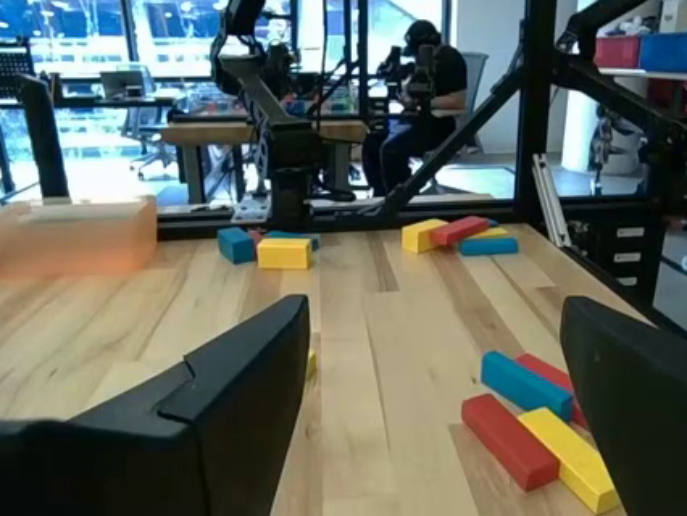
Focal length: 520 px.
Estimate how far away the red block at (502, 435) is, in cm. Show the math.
Actual span ~ 7.5 cm
Edges: (466, 399), (549, 483)
Apparent span = sqrt((549 - 466)**2 + (483 - 399)**2) = 118 px
Distance = focal length * actual span / apparent span = 520 * 7.5 / 118 = 33.1 cm
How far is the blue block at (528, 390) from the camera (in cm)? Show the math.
Actual span ~ 7.4 cm
Edges: (482, 364), (571, 415)
Apparent span = sqrt((571 - 482)**2 + (415 - 364)**2) = 103 px
Distance = focal length * actual span / apparent span = 520 * 7.4 / 103 = 37.4 cm
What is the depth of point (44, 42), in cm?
355.6
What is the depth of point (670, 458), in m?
0.072
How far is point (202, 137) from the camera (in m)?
2.049
